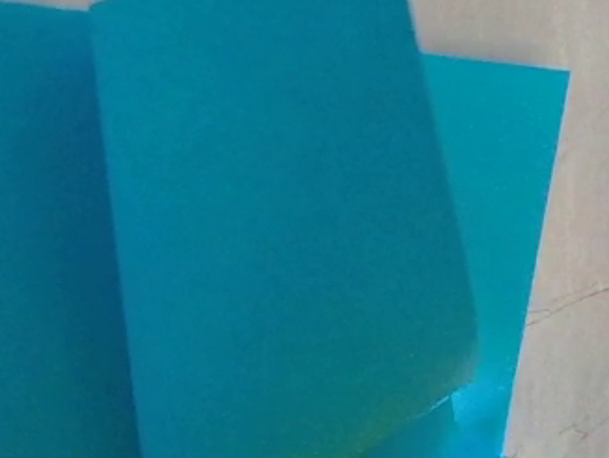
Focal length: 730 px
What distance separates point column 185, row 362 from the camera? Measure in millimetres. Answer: Around 61 millimetres.
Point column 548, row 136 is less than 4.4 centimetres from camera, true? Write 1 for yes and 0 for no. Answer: 0
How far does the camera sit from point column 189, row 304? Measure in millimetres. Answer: Around 60 millimetres.
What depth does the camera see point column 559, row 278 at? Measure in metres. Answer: Around 0.112 metres.
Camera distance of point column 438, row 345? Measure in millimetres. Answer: Around 77 millimetres.
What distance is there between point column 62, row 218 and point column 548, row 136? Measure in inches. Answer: Around 2.6 inches.
